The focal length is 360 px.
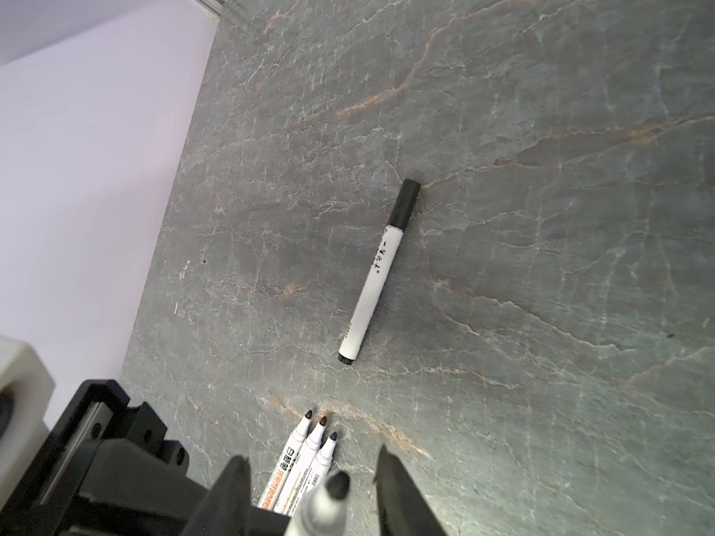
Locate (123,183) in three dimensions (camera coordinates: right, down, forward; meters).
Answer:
(-0.412, -0.141, 0.587)

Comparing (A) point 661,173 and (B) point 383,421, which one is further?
(B) point 383,421

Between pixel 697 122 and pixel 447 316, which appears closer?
pixel 697 122

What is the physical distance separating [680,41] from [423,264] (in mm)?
162

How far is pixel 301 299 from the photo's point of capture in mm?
336

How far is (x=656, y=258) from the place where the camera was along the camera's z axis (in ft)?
0.605

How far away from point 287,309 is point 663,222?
0.885 feet

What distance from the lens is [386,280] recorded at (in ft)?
0.911

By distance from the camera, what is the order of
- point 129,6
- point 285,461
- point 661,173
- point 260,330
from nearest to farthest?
1. point 661,173
2. point 285,461
3. point 260,330
4. point 129,6

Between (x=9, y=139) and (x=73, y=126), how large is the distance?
86mm

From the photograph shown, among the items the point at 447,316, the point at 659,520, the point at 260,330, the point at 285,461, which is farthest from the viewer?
the point at 260,330

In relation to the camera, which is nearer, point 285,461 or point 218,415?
point 285,461

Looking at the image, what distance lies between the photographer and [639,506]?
172 mm

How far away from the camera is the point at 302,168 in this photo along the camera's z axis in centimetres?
37.1

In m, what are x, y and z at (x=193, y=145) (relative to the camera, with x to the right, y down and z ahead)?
(-0.282, -0.196, 0.585)

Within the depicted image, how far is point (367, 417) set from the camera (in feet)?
0.872

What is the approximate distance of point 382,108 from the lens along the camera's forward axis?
0.313 meters

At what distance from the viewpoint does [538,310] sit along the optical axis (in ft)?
0.690

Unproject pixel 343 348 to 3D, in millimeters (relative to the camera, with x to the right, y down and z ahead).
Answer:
(-12, 57, 275)

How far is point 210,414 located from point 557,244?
0.381m

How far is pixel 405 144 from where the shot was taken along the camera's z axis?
0.951 feet

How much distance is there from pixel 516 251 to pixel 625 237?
0.048 meters
